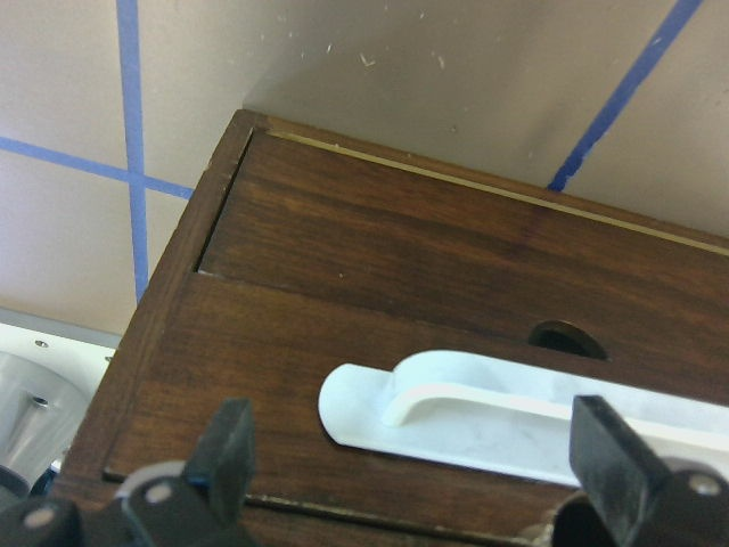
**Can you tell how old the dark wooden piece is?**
No, I can't tell its age from the photo.

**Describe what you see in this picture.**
A white handle on a flat backing plate lies on a dark brown wooden surface with a round hole in it, with a pale surface marked by blue lines behind it and dark gripper fingers at the bottom.

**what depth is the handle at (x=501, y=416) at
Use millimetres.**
About 187 mm.

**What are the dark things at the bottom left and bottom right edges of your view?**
They look like the fingers of my own gripper.

